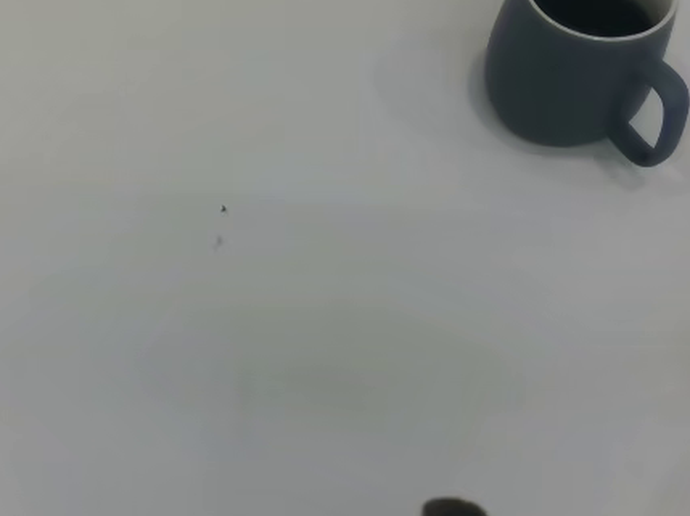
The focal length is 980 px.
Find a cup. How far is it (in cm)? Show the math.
Pixel: (579, 39)
Edge pixels: (486, 57), (661, 57)
Span in the image = 661 - 486 = 175 px
Actual span: about 9.8 cm
Depth = focal length * actual span / span in the image = 980 * 9.8 / 175 = 54.9 cm
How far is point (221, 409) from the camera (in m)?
0.497
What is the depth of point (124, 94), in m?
0.586
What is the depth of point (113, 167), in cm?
56.3
